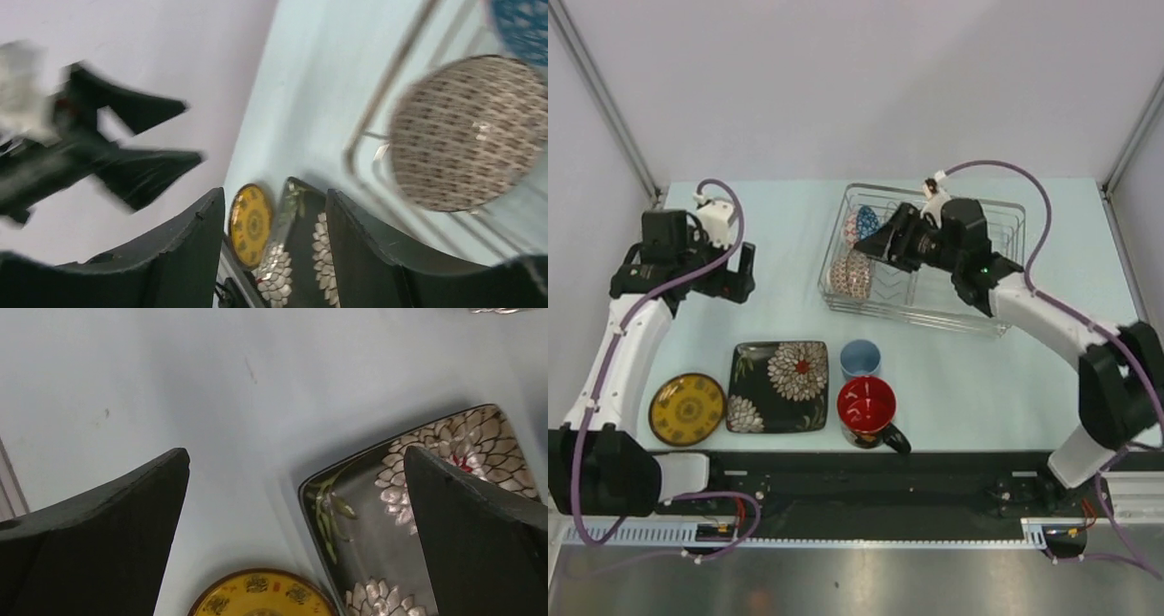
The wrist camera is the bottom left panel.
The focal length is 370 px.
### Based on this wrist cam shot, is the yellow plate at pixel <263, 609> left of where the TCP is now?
yes

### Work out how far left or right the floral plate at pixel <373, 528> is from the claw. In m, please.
right by 0.069 m

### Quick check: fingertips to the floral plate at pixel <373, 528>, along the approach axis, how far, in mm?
about 52 mm

